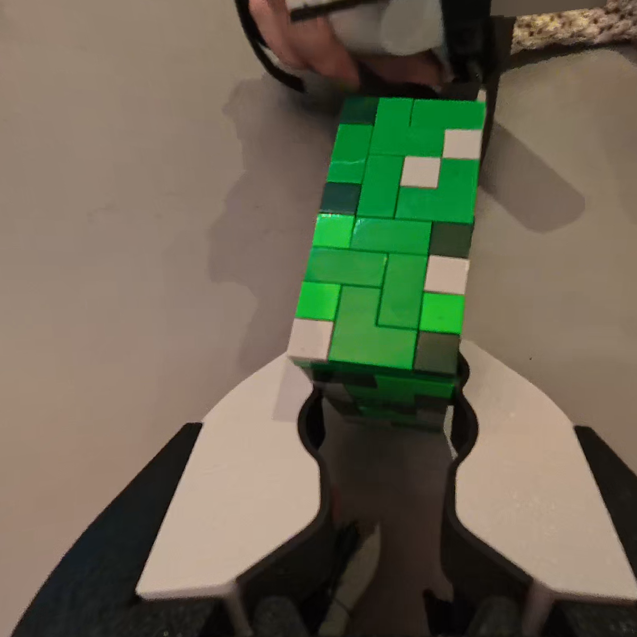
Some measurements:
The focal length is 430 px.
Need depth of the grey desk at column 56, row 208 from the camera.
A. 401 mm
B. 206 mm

B

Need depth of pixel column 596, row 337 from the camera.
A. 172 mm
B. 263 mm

A

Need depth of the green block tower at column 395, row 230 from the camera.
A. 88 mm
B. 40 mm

A

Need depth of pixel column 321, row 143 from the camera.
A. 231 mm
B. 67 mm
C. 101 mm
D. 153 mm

A

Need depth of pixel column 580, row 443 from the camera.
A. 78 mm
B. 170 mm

A

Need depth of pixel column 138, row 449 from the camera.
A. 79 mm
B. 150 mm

B

